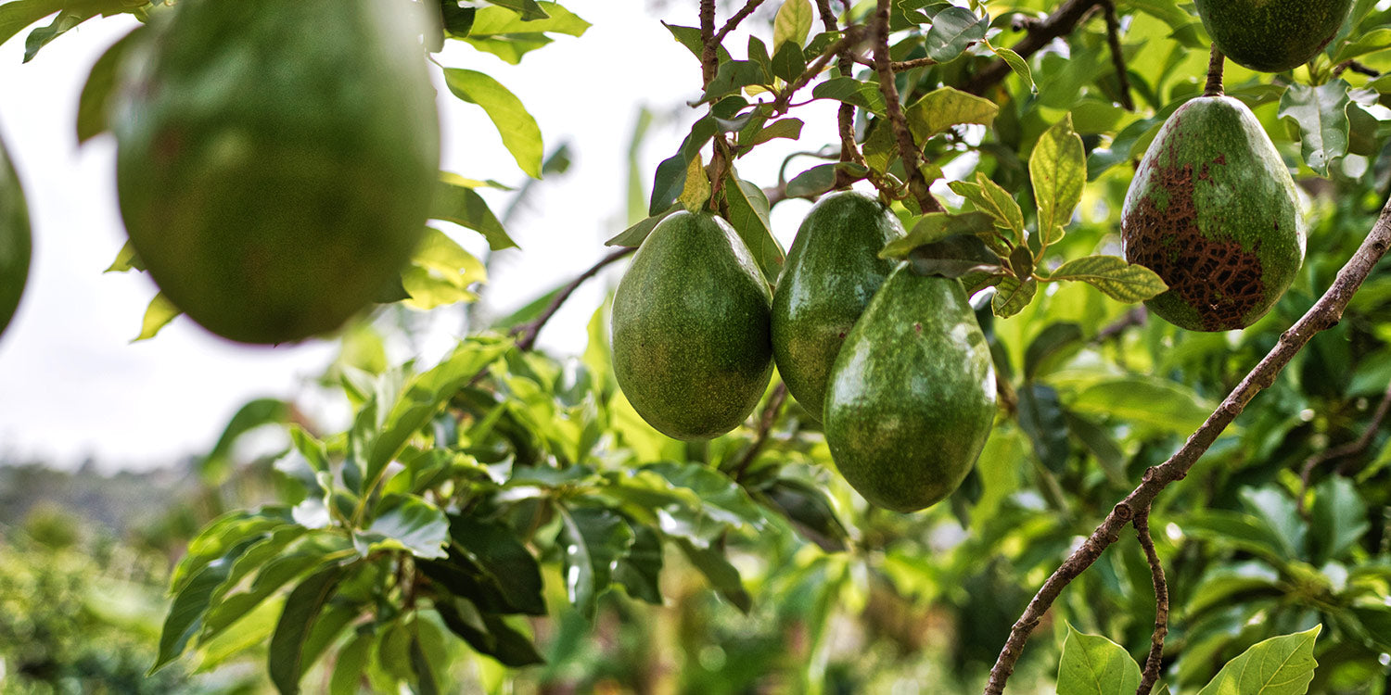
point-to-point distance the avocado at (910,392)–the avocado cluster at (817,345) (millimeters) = 77
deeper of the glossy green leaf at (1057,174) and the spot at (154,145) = glossy green leaf at (1057,174)
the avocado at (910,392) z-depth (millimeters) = 571
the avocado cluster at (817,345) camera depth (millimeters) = 632
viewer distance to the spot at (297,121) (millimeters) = 418
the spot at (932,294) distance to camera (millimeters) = 598
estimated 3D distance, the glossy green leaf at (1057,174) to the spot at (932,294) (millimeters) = 102
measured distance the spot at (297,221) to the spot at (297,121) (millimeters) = 37
